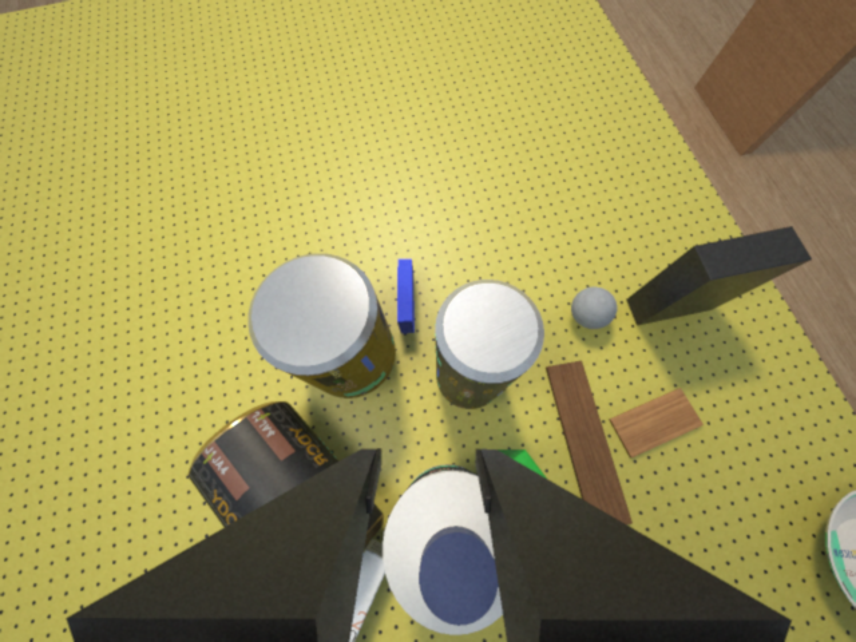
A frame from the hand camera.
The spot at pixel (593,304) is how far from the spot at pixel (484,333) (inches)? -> 6in
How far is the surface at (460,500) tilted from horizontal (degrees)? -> 53°
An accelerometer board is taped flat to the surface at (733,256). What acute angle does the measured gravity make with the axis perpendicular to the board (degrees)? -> 0°
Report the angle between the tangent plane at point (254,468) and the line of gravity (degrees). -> 79°
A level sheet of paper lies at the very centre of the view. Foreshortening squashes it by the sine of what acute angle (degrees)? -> 71°
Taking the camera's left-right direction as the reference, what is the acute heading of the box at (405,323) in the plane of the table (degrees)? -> 89°
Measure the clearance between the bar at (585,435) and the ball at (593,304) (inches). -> 1in
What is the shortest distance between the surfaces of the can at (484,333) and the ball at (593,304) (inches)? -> 3in
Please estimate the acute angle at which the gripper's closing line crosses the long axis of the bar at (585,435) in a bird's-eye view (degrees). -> 80°
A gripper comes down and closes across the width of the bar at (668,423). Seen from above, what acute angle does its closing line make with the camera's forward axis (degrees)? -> 22°
